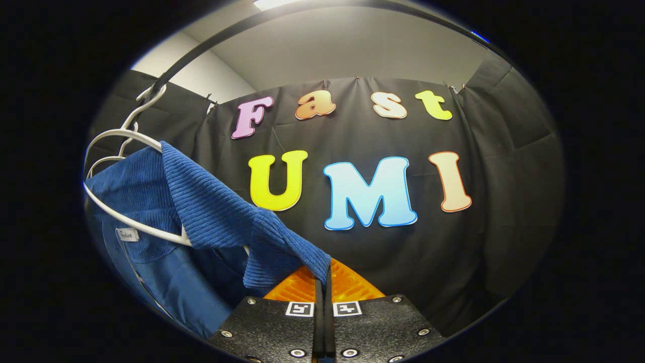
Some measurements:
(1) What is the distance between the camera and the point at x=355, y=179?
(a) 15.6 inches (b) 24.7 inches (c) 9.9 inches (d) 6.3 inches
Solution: b
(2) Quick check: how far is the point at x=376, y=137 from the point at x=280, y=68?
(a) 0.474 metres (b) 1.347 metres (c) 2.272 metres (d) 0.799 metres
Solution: c
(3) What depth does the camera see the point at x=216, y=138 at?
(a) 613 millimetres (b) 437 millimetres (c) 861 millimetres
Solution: c
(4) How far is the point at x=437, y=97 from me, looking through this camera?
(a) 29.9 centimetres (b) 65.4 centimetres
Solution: b
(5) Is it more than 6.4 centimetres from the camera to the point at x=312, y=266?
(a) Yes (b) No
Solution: a
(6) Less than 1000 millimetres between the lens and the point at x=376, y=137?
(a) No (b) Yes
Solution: b
